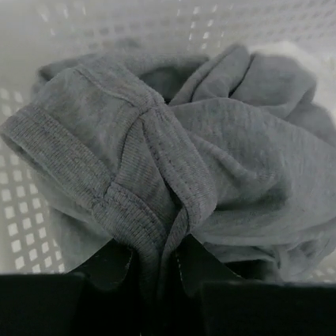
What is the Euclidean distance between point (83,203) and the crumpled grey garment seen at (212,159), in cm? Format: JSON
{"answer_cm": 5.1}

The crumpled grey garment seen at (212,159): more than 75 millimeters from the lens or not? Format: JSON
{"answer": true}

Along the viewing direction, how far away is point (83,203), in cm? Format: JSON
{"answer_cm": 9.7}

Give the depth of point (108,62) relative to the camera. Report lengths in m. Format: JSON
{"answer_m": 0.115}

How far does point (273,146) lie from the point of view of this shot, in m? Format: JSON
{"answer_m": 0.132}

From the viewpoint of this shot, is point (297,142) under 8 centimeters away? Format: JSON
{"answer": false}

